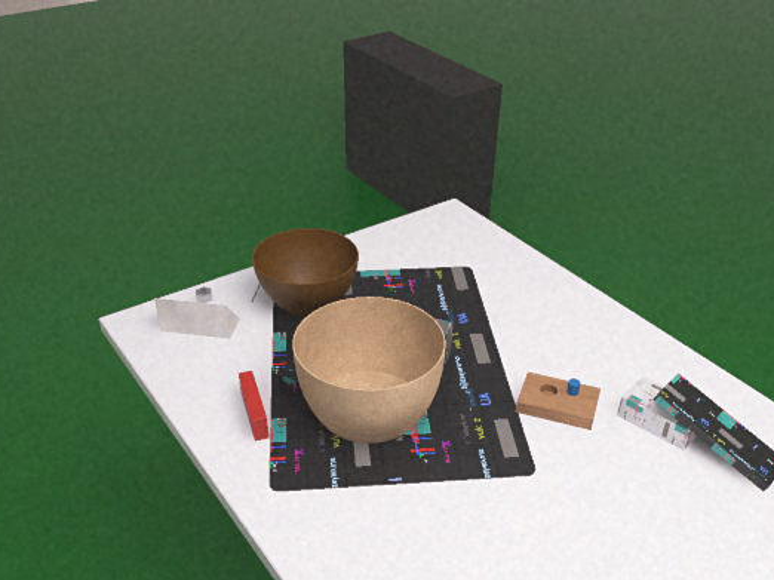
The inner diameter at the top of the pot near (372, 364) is 19 cm.
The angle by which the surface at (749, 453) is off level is 18°.
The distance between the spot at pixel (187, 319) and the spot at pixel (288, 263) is 20 cm.
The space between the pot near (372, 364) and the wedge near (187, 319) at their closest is 17 cm.
